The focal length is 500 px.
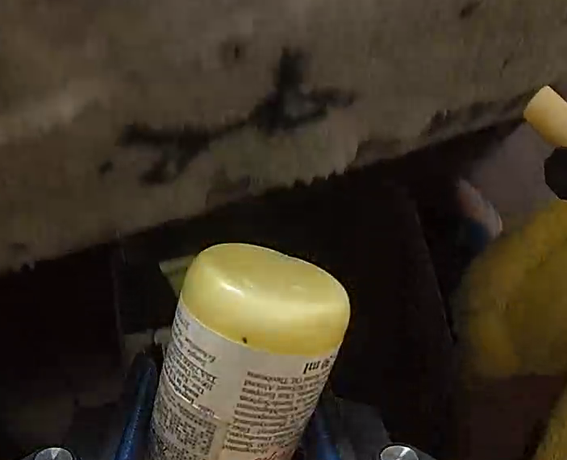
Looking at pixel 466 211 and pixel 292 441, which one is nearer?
pixel 292 441

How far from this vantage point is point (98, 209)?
7.56 inches

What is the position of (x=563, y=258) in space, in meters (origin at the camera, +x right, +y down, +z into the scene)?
(0.208, 0.019, 0.326)

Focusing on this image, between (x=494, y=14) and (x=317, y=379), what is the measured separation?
177 millimetres

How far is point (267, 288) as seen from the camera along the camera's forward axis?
8.3 cm

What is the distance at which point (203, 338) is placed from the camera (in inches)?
3.20

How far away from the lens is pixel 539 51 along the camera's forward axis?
0.23 m

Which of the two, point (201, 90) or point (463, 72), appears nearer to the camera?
point (201, 90)

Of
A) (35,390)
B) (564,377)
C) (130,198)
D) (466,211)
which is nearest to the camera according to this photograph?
(130,198)

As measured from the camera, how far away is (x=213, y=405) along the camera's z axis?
0.08 metres

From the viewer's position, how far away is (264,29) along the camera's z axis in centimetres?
14.5

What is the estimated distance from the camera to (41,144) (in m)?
0.14

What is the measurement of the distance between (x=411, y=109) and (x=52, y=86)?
6.42 inches

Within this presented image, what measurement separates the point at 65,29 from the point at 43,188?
0.225 ft

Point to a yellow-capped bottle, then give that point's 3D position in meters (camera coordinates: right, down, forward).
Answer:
(239, 408), at (-0.007, 0.031, 0.082)

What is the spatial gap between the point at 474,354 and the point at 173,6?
14.75 inches

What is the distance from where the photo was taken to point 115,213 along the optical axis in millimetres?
201

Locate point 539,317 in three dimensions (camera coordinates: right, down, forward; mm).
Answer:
(197, 64, 340)
